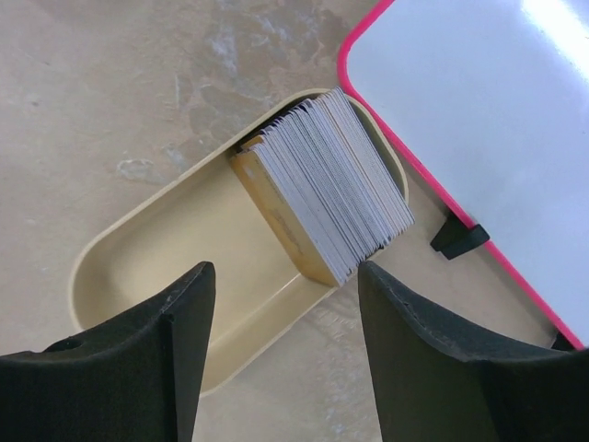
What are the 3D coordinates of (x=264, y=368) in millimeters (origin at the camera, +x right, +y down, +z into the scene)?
(-20, 98, 264)

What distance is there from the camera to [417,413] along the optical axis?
0.264 feet

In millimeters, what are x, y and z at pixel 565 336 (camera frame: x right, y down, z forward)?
(205, 87, 300)

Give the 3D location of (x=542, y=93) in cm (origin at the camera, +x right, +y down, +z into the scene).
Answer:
(13.9, -7.1, 22.5)

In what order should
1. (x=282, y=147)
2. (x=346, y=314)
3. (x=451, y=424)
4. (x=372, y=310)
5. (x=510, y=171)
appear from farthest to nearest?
(x=346, y=314)
(x=510, y=171)
(x=282, y=147)
(x=372, y=310)
(x=451, y=424)

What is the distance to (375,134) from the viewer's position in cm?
22.8

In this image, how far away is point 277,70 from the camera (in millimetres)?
250

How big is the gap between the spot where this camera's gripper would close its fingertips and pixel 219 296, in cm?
11.0

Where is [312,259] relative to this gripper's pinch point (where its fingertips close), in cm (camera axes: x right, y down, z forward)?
(1.3, 0.3, 7.2)

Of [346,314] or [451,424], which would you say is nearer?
[451,424]

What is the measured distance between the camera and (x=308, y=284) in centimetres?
25.1

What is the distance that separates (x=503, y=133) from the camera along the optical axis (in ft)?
0.79

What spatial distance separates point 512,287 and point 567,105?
0.15m

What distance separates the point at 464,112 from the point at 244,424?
24.2 centimetres

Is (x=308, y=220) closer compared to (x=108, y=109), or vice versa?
(x=308, y=220)

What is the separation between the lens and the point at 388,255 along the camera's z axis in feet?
0.93

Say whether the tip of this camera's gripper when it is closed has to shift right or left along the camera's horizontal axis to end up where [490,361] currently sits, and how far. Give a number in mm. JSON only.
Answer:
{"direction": "right", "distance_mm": 29}

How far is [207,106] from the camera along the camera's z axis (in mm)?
239

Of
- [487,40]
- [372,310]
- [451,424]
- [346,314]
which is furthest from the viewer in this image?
[346,314]

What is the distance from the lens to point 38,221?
8.53 inches

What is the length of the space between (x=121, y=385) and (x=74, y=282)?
0.16m

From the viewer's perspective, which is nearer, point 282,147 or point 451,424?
point 451,424

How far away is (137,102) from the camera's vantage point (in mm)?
228

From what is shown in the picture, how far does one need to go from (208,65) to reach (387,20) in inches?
4.18

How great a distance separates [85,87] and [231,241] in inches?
4.68

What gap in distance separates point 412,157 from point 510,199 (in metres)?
0.07

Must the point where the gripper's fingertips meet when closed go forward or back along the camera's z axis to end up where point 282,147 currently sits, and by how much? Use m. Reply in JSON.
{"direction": "forward", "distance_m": 0.047}
